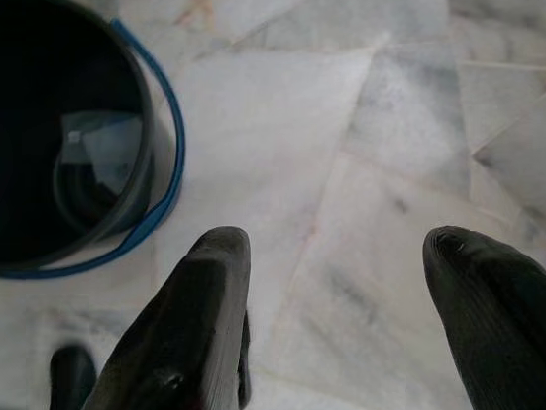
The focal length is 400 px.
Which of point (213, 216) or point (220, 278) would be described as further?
point (213, 216)

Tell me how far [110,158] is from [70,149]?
0.063 meters

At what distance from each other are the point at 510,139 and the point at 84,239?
2.182 ft

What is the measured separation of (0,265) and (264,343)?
15.05 inches

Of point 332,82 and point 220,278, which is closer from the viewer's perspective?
point 220,278

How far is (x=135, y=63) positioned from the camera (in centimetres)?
39.1

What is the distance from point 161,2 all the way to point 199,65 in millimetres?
125

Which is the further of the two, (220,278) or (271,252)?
(271,252)

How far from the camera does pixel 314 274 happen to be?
0.642 metres

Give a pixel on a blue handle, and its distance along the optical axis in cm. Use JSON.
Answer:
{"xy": [180, 147], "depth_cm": 53.3}

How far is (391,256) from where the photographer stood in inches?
25.64

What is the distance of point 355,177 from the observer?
2.153ft

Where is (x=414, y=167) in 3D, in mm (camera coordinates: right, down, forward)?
(236, -61, 662)

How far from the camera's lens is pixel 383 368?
0.637 meters

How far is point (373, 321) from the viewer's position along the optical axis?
2.105 ft

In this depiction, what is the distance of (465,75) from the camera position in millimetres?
672

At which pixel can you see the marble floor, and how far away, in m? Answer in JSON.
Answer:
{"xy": [379, 155], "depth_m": 0.660}

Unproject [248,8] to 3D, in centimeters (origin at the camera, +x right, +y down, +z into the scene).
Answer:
(-4.0, -32.4, 66.6)

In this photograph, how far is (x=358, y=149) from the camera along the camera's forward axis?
2.163 ft
